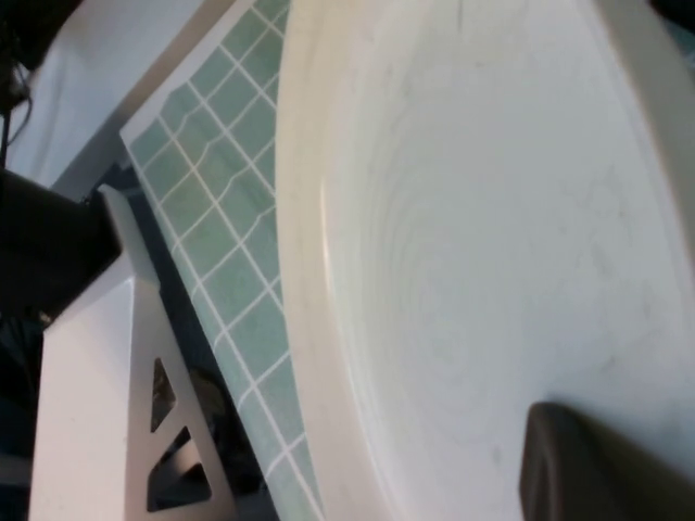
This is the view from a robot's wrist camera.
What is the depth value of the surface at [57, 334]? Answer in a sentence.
The surface at [57, 334] sits 550 millimeters from the camera.

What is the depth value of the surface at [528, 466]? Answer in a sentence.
The surface at [528, 466] sits 112 millimeters from the camera.

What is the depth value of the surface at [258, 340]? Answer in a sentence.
The surface at [258, 340] sits 419 millimeters from the camera.

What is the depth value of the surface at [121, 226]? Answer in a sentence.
The surface at [121, 226] sits 526 millimeters from the camera.

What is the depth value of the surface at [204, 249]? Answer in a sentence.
The surface at [204, 249] sits 476 millimeters from the camera.

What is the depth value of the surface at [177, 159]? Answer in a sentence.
The surface at [177, 159] sits 525 millimeters from the camera.

